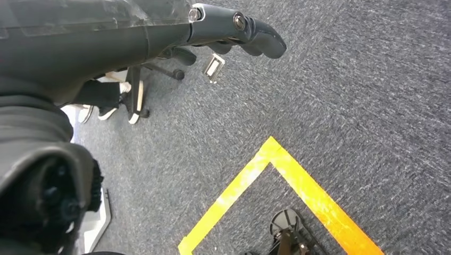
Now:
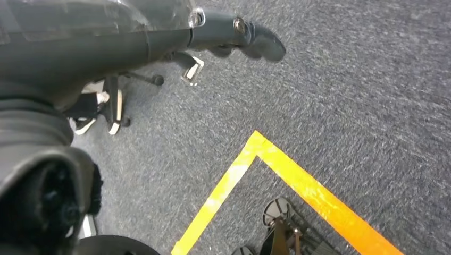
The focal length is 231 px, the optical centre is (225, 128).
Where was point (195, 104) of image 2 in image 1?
[213, 102]
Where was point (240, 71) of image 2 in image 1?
[261, 73]
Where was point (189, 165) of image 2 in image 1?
[201, 163]
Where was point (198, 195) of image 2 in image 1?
[208, 194]
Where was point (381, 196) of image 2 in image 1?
[398, 222]
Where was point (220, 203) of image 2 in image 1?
[229, 205]
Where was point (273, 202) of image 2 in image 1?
[282, 212]
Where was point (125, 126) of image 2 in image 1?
[144, 117]
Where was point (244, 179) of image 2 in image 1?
[255, 184]
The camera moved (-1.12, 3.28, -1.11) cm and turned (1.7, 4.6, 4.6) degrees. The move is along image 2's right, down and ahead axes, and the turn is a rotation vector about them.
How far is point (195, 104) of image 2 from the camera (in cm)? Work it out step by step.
In image 1: (213, 102)
Lens distortion: small
With the camera's turn undone = (213, 102) rotated by (-1.7, -4.6, -4.6) degrees = (193, 111)
Disparity in y = 111 - 104 = 7 px, too small to triangulate
Depth ≈ 109.4 cm
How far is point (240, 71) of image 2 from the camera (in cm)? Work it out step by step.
In image 1: (261, 73)
Lens distortion: small
With the camera's turn undone = (261, 73) rotated by (-1.7, -4.6, -4.6) degrees = (238, 79)
Disparity in y = 79 - 71 = 8 px, too small to triangulate
Depth ≈ 92.5 cm
